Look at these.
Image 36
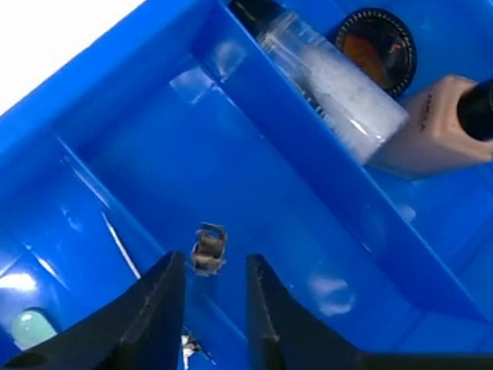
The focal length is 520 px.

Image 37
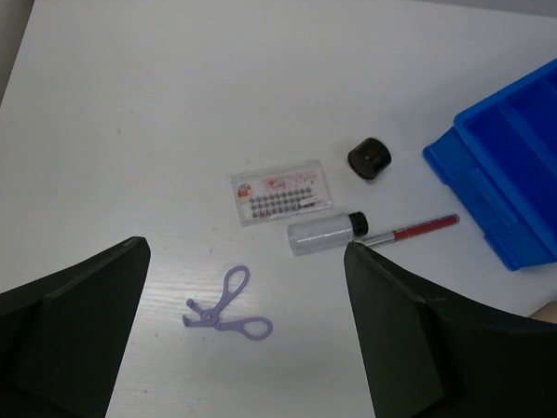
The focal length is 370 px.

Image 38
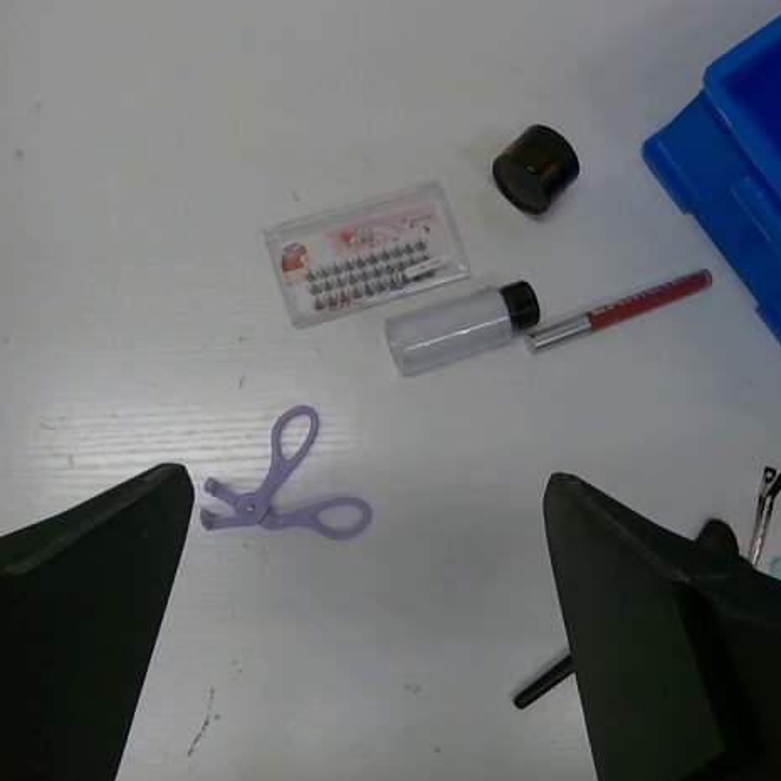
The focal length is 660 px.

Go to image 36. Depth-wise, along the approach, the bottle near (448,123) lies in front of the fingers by 0.083 meters.
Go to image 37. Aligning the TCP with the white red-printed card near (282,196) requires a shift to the right.
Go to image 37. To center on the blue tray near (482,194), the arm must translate right.
